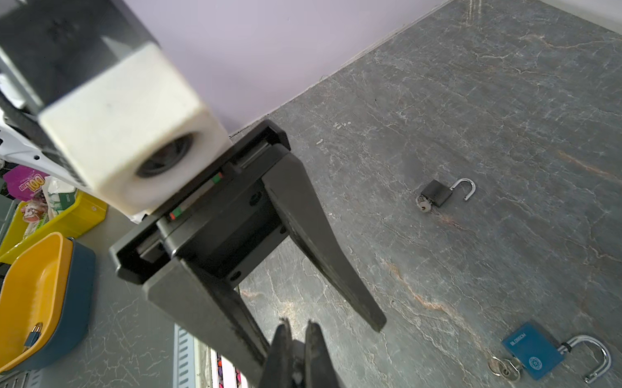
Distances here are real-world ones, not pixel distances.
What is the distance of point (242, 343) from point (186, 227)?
0.052 meters

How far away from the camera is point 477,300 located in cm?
35.0

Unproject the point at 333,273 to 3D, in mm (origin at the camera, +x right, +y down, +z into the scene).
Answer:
(10, 33, 124)

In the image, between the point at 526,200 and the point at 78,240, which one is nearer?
the point at 526,200

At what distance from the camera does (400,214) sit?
17.09 inches

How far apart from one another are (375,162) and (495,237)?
201mm

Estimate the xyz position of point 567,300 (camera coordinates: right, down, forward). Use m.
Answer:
(0.277, 0.108, 0.322)

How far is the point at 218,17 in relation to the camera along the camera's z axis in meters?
0.533

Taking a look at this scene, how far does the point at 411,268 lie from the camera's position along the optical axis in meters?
0.393

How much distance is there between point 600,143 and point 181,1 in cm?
69.3

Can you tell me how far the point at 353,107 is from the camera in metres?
0.579

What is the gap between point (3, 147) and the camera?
280 millimetres

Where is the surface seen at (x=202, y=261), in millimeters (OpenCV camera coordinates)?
(-54, 31, 134)

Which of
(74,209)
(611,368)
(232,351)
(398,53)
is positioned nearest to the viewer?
(232,351)

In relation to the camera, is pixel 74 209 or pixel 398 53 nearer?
pixel 398 53

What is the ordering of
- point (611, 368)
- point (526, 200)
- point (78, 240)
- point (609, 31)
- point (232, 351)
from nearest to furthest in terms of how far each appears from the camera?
point (232, 351) < point (611, 368) < point (526, 200) < point (609, 31) < point (78, 240)

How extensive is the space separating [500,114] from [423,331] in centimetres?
33.5

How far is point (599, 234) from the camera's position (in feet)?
1.110

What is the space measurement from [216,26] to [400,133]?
41.6 centimetres

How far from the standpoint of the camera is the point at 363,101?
1.896ft

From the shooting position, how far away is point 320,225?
12.7cm

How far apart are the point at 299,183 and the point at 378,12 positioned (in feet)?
2.133

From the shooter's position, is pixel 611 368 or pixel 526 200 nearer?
pixel 611 368
